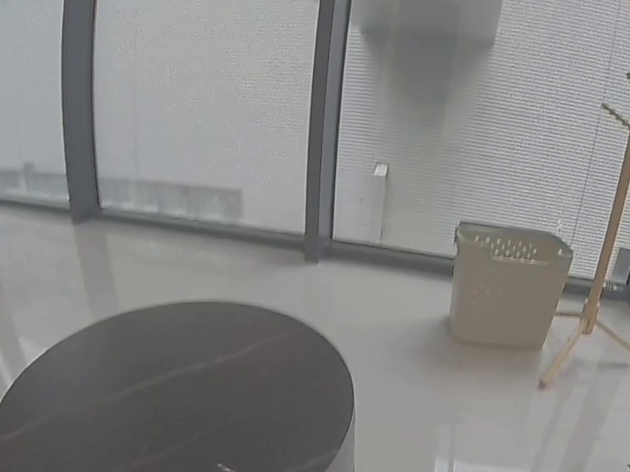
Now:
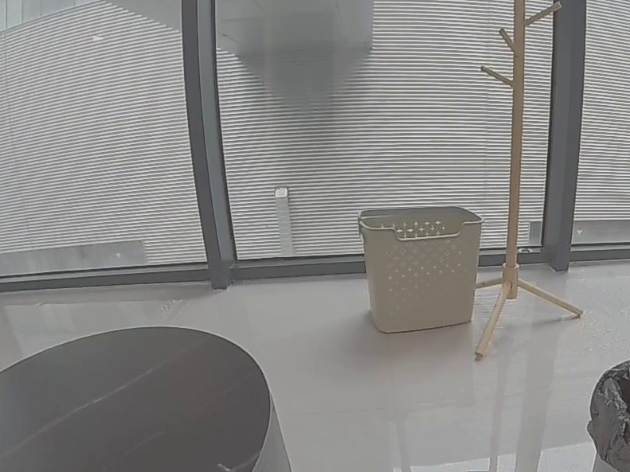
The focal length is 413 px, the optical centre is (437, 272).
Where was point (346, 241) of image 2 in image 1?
[438, 238]
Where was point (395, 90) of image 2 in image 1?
[510, 90]
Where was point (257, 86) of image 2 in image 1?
[376, 63]
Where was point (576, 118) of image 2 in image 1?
out of view
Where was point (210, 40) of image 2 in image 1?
[344, 22]
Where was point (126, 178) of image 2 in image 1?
[239, 136]
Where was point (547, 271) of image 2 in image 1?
[626, 312]
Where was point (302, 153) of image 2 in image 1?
[411, 143]
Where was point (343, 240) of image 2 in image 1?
[435, 236]
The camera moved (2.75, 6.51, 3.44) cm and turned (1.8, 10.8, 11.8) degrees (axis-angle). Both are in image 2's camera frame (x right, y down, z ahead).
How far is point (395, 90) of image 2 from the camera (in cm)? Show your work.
Match in image 1: (510, 90)
Lens distortion: too large to triangulate
Depth: about 160.1 cm
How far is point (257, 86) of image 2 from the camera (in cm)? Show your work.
Match in image 1: (376, 63)
Lens distortion: too large to triangulate
Depth: about 150.8 cm
